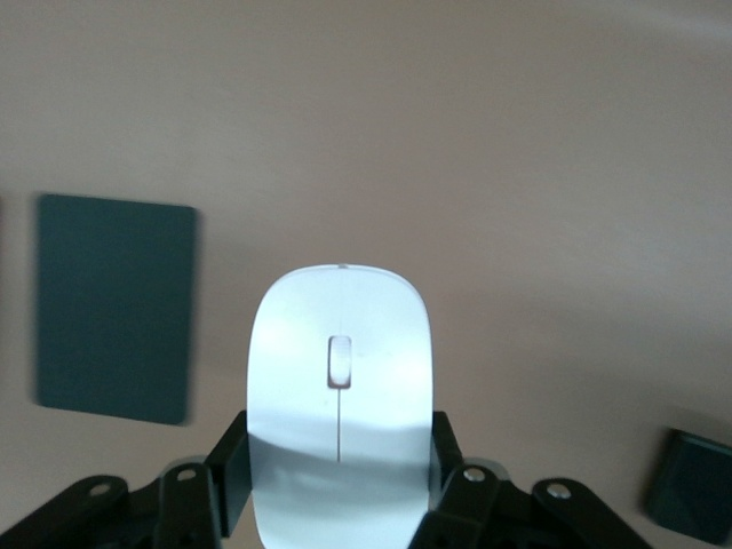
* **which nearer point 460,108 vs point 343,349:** point 343,349
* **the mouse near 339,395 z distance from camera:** 13.0 centimeters
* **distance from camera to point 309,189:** 38.8 centimeters
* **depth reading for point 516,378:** 38.9 centimeters
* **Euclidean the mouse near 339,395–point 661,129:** 37.0 centimeters
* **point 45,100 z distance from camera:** 40.0 centimeters
